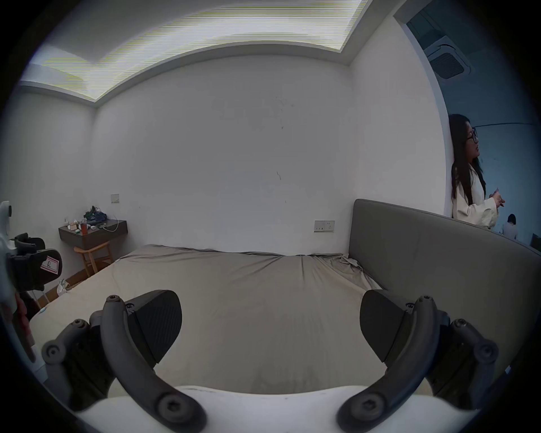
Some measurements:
(1) How far does the camera sit from the spot at pixel (175, 103) (cm)? A rough figure will do. Tell me briefly.
Solution: In this image, the depth of the spot at pixel (175, 103) is roughly 106 centimeters.
(2) How far does the camera sit from the spot at pixel (350, 218) (cm)? A rough figure will do. Tell me briefly.
Solution: In this image, the depth of the spot at pixel (350, 218) is roughly 128 centimeters.
(3) How far does the camera sit from the spot at pixel (204, 263) (cm)? A rough figure will do. Tell me briefly.
Solution: In this image, the depth of the spot at pixel (204, 263) is roughly 110 centimeters.
(4) How far does the camera sit from the spot at pixel (268, 126) (cm)? A rough figure will do. Tell me briefly.
Solution: In this image, the depth of the spot at pixel (268, 126) is roughly 114 centimeters.
(5) How far does the camera sit from the spot at pixel (236, 230) (cm)? A rough figure will do. Tell me briefly.
Solution: In this image, the depth of the spot at pixel (236, 230) is roughly 130 centimeters.
(6) How far does the camera sit from the spot at pixel (196, 227) (cm)? A rough figure will do. Tell me briefly.
Solution: In this image, the depth of the spot at pixel (196, 227) is roughly 129 centimeters.
